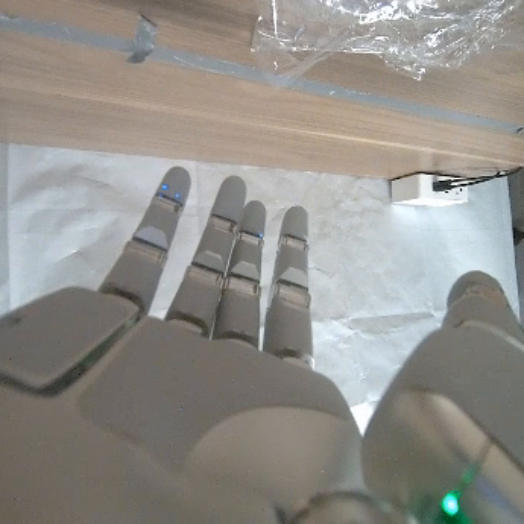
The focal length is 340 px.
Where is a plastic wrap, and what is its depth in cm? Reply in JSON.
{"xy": [424, 22], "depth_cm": 21.2}
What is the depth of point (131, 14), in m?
0.21
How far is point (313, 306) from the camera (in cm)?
54.6
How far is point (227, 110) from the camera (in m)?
0.35
